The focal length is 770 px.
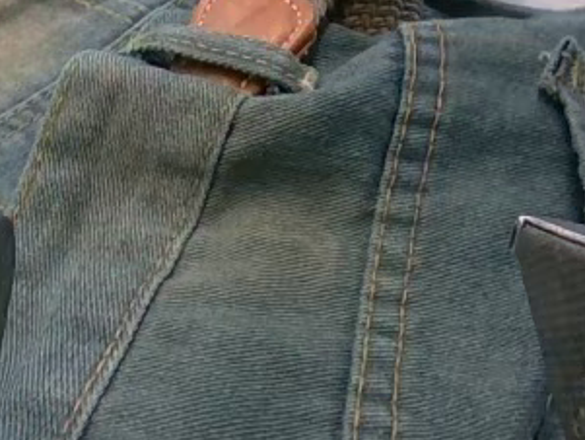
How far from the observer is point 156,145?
196mm

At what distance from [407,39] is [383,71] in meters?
0.01

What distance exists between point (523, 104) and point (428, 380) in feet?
0.28

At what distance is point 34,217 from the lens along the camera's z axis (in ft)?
0.61

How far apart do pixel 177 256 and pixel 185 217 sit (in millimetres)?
12

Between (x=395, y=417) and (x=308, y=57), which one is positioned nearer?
(x=395, y=417)

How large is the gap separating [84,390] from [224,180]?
0.07 metres

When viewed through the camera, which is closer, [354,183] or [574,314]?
[574,314]

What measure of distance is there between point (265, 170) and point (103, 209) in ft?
0.14

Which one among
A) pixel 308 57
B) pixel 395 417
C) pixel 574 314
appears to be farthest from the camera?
pixel 308 57

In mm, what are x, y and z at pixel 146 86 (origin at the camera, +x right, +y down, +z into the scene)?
(-38, -35, 198)

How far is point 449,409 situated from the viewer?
0.16m

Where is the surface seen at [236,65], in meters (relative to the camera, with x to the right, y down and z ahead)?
(-0.015, -0.042, 0.206)

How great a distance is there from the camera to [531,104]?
0.21 meters

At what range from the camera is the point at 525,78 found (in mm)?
215

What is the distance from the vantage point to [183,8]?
256mm

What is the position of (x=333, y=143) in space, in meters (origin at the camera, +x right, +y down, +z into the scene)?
(0.010, -0.019, 0.197)

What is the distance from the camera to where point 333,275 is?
18.3cm

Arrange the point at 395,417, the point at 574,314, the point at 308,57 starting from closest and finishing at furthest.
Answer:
the point at 574,314 < the point at 395,417 < the point at 308,57

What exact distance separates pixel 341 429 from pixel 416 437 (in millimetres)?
15

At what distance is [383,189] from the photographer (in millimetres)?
196

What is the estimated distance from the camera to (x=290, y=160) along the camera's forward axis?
0.20m

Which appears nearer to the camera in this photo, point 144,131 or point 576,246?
point 576,246
